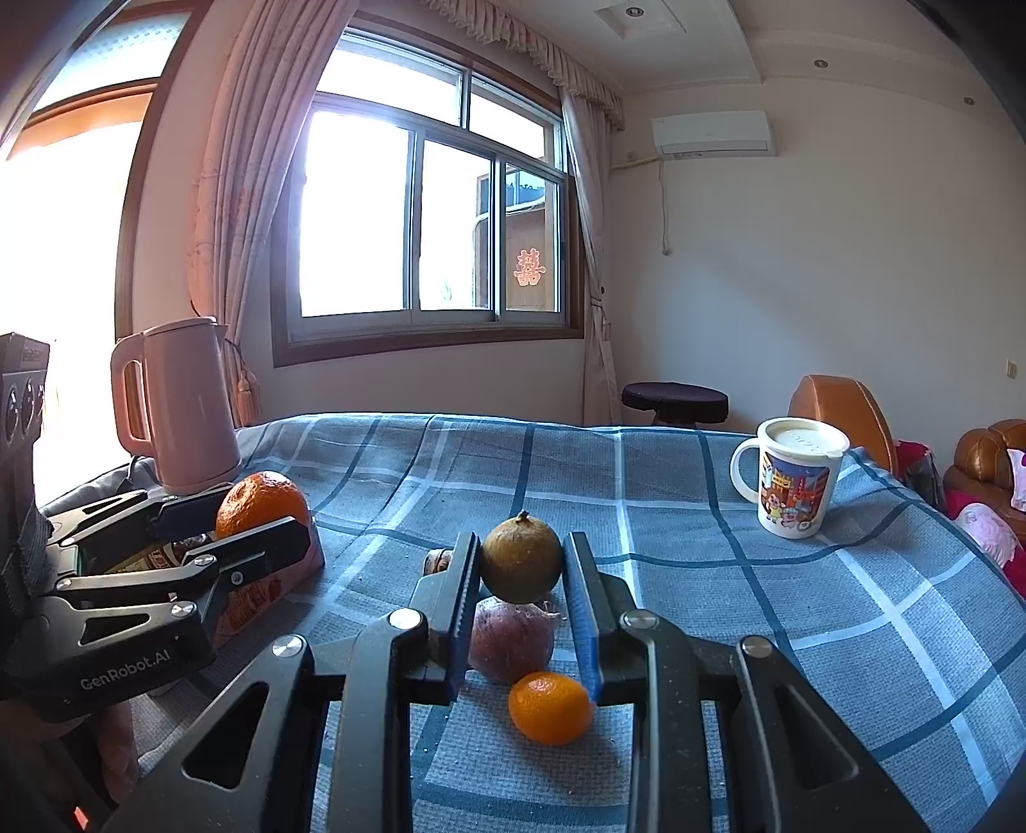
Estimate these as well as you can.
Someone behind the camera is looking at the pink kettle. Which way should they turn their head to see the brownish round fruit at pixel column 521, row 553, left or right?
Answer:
right
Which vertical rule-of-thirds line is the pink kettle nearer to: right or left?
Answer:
left
